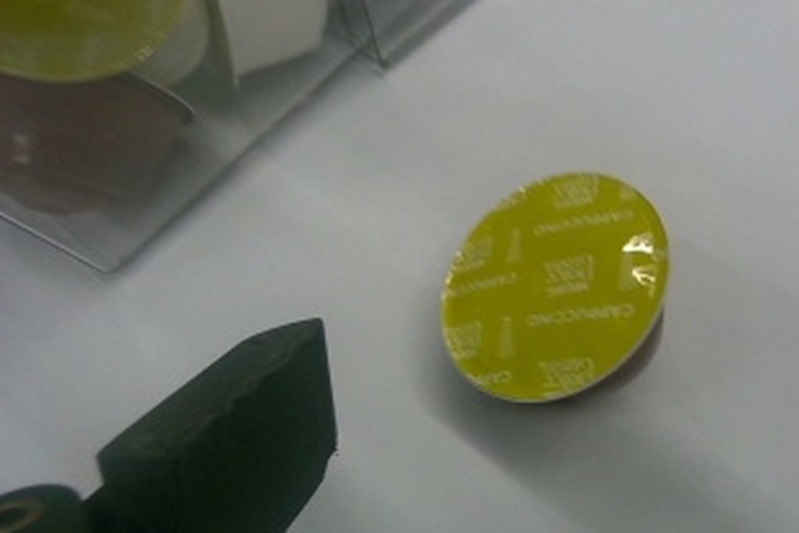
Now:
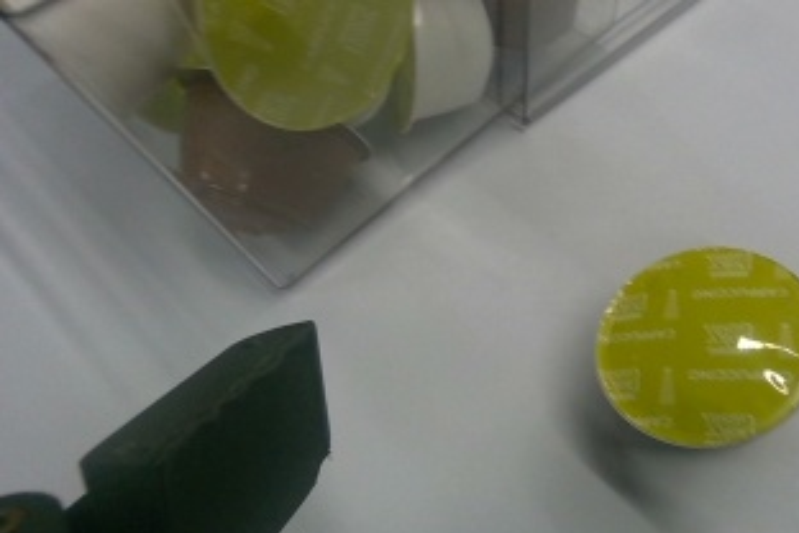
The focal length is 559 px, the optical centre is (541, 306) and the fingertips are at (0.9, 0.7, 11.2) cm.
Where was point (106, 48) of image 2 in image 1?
out of view
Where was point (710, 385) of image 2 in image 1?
[549, 330]
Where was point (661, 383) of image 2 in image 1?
[501, 334]
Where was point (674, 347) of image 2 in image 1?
[515, 292]
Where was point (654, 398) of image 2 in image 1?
[494, 352]
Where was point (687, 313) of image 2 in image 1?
[529, 253]
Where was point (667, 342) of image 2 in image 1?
[508, 287]
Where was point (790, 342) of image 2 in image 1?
[630, 270]
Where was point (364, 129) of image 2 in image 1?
[185, 84]
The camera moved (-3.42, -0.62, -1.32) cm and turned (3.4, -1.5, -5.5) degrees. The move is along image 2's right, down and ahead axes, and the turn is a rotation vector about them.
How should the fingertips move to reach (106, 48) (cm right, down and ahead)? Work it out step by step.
Same point in image 1: out of view, so can't triangulate
Depth by eye ≈ 9.6 cm
Right of the camera = (x − centre x) × depth / focal length = (106 − 541) × 9.6 / 559 = -7.5 cm
Down from the camera = (y − centre y) × depth / focal length = (48 − 306) × 9.6 / 559 = -4.4 cm
Offset = (right, down, depth) − fingertips = (-7.5, -4.4, 9.6) − (0.9, 0.7, 11.2) = (-8.4, -5.1, -1.6) cm
Between the fingers? no
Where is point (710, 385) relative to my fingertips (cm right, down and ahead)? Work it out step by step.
Same point in image 1: (549, 330)
Lens distortion: small
Corrected for the turn = (549, 330) rotated by (-3.4, 1.5, 5.5) degrees = (560, 365)
Parallax in x = 560 − 710 = -150 px
Pixels from centre = 560 − 541 = 19 px
Depth = (focal length × move right − pixels from centre × move ahead) / parallax = (559 × (-3.42) − 19 × (-1.32)) / (-150) = (-1911.78 − (-25.08)) / (-150) = -1886.7 / (-150) = 12.6 cm
Right of the camera = (x − centre x) × depth / focal length = (710 − 541) × 12.6 / 559 = 3.8 cm
Down from the camera = (y − centre y) × depth / focal length = (385 − 306) × 12.6 / 559 = 1.8 cm
Offset = (right, down, depth) − fingertips = (3.8, 1.8, 12.6) − (0.9, 0.7, 11.2) = (2.9, 1.1, 1.4) cm
Between the fingers? maybe
